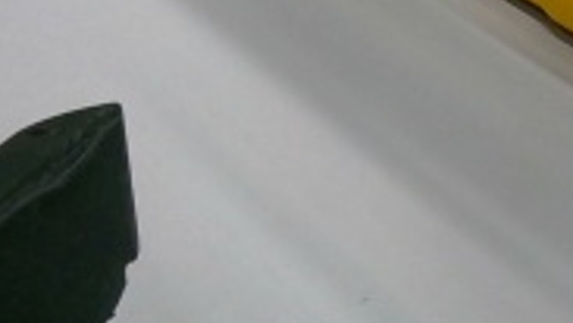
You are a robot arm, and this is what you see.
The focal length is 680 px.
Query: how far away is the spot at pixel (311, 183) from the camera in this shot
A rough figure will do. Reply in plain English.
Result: Seen from the camera, the spot at pixel (311, 183) lies at a depth of 0.22 m.
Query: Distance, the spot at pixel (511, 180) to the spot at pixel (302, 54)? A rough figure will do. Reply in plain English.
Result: In the real scene, the spot at pixel (511, 180) and the spot at pixel (302, 54) are separated by 0.10 m, point to point.
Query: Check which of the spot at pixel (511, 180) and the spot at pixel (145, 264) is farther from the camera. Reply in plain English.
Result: Between the spot at pixel (511, 180) and the spot at pixel (145, 264), the more distant from the lens is the spot at pixel (511, 180).
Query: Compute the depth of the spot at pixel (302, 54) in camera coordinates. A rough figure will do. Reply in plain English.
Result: The camera sees the spot at pixel (302, 54) at a depth of 0.27 m.
